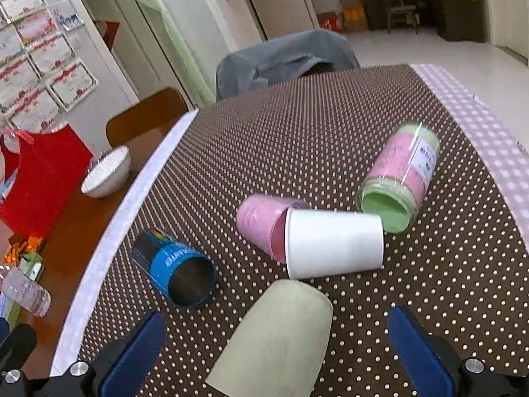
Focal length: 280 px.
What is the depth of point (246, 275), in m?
0.313
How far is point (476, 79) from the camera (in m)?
1.651
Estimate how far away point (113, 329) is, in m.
0.326
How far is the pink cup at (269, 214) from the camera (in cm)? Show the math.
Actual size ≈ 5.6 cm
Opposite edges: (256, 245), (278, 196)
Apparent size = sqrt((278 - 256)^2 + (245 - 196)^2) = 54 px
Distance from the camera = focal length * actual size / apparent size = 280 * 5.6 / 54 = 29.0 cm
